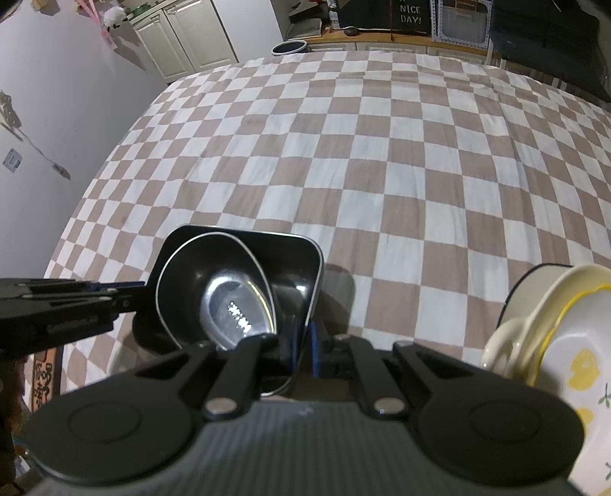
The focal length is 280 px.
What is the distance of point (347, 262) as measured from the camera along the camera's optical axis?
7.94 inches

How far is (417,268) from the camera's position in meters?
0.188

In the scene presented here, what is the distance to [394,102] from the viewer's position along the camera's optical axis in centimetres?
27.1

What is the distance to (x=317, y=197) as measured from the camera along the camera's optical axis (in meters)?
0.233

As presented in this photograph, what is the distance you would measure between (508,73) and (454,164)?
249 millimetres

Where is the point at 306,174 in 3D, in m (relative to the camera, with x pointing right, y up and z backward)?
(0.000, 0.076, -0.247)

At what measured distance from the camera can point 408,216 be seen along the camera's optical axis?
0.679ft

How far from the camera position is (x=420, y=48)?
132.5 centimetres

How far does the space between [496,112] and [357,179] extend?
199 mm

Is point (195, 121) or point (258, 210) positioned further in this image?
point (195, 121)

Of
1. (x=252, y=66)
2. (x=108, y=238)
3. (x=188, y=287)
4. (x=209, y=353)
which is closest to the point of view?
(x=209, y=353)

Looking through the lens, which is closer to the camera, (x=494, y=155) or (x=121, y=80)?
(x=494, y=155)

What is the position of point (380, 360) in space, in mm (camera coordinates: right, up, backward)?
(21, -29, -77)

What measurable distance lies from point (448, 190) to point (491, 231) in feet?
0.161

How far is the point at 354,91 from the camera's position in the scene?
0.293m

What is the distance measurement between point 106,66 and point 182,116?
29.54 inches

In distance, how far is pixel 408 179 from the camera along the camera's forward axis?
8.74 inches

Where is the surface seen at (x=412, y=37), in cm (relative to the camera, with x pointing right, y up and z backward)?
(67.1, 140.9, -129.8)

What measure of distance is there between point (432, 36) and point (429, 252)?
186.0cm

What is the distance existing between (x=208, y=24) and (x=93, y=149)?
156.4 cm

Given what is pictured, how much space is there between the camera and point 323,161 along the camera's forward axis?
25.0 centimetres

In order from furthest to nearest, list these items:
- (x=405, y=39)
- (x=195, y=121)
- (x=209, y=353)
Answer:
(x=405, y=39), (x=195, y=121), (x=209, y=353)

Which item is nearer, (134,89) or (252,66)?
(252,66)
